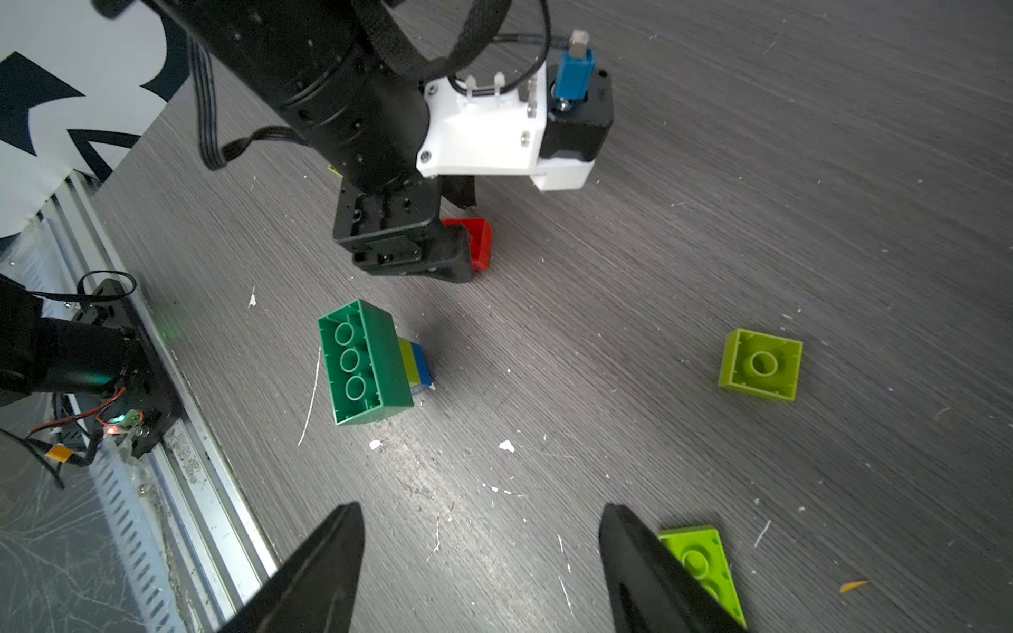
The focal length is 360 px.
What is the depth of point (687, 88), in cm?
27.2
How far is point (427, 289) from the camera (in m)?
0.298
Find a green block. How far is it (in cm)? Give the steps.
Pixel: (371, 394)
Edge pixels: (326, 369), (400, 353)
Size in the image = sqrt((400 - 326)^2 + (369 - 353)^2) = 76 px
Physical size: about 4.4 cm
Depth = focal length * physical size / size in the image = 360 * 4.4 / 76 = 20.8 cm
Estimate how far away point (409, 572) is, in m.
0.252
